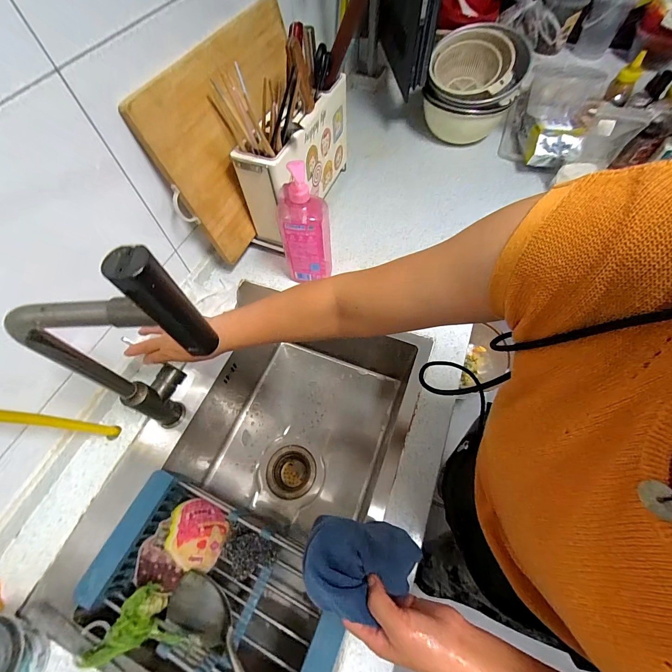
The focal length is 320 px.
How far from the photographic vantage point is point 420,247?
30.57 inches

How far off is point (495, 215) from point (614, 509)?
0.718 feet

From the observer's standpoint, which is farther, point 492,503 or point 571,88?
point 571,88

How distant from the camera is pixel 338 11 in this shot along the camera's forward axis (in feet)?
2.742

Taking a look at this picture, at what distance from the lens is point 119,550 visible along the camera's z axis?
0.503 metres

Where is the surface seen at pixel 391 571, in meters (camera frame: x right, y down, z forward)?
(0.060, 0.253, 0.343)

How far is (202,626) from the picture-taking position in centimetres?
50.4

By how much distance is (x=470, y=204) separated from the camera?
83.4 cm

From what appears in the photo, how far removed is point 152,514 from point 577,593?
22.93 inches

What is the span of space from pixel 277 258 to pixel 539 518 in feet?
2.247

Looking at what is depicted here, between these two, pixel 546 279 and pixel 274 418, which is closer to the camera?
pixel 546 279

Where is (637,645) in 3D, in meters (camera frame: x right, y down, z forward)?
(0.185, 0.190, 0.195)

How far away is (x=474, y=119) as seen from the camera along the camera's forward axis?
857mm

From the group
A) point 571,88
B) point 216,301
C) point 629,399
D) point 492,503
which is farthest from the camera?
point 571,88

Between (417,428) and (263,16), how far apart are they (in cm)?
82.7

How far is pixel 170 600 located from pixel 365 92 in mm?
1480

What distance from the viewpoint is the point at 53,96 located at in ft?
1.288

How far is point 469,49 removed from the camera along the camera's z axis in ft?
2.769

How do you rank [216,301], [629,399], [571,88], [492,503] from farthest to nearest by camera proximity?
[571,88]
[216,301]
[492,503]
[629,399]

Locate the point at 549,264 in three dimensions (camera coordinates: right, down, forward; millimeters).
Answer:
(134, -45, 200)

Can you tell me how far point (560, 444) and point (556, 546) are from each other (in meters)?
0.088

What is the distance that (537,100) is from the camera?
2.917ft

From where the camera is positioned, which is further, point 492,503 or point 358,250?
point 358,250
